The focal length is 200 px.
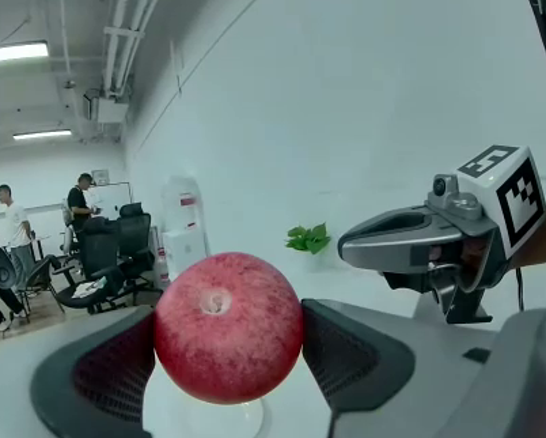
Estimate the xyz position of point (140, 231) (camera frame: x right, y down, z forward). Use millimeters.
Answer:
(-1608, 179, 2163)

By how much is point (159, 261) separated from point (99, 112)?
2.870 meters

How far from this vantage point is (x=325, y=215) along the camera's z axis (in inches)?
34.13

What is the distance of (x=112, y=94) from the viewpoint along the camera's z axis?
209.8 centimetres

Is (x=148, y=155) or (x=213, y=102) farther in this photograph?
(x=148, y=155)

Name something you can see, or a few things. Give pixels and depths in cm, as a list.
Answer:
- apple (230, 332): 7.1 cm

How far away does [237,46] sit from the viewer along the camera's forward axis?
0.997 meters

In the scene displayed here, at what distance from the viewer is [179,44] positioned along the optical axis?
1450 mm

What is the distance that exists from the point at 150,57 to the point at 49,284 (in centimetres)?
339.6

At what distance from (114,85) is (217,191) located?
2550 mm

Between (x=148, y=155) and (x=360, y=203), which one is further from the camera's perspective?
(x=148, y=155)

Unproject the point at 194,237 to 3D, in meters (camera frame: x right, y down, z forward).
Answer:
(-0.642, 0.159, 1.610)

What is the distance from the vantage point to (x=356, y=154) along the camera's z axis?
0.730 m

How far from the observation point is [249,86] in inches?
39.79

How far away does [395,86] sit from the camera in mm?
576

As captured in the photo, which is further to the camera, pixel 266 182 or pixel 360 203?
pixel 266 182

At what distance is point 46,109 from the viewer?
6.672 ft

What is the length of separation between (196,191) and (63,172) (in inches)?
174.18
